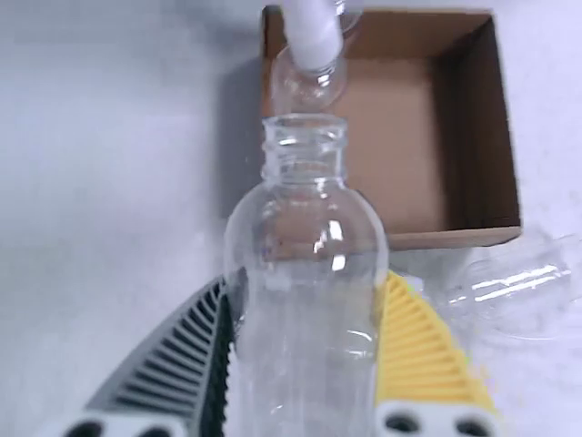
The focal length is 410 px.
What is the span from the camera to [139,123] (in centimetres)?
29.6

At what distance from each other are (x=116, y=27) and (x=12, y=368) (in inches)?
9.71

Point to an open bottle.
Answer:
(305, 228)

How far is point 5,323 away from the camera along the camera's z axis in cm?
26.2

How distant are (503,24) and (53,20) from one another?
0.348 m

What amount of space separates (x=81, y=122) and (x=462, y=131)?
276 millimetres

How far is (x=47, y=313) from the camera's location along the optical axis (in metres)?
0.265

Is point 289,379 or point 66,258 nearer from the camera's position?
point 289,379

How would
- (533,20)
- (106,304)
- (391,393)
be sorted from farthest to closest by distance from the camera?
(533,20), (106,304), (391,393)

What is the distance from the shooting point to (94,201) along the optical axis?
282 millimetres

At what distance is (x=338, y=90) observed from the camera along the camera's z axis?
0.977 feet

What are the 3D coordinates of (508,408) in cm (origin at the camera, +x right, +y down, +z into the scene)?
(14.1, 12.2, 26.7)

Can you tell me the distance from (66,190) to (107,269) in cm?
6.3

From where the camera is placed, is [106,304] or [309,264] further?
[106,304]

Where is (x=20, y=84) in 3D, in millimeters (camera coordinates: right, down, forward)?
(-196, -98, 297)

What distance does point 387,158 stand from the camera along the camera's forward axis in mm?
297

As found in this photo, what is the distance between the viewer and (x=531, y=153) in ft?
1.002

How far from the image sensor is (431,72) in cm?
31.4
